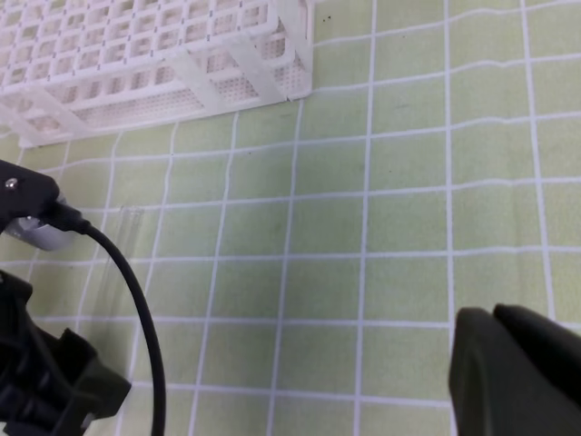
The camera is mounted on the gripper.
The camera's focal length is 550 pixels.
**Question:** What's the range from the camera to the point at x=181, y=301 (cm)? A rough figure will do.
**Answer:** 35 cm

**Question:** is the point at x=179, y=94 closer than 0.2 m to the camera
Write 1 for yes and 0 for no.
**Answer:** 0

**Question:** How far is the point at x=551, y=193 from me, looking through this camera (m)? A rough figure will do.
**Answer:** 0.30 m

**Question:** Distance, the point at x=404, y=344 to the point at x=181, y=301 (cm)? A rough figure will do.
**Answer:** 14 cm

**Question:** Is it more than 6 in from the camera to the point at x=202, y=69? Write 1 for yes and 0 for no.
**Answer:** 1

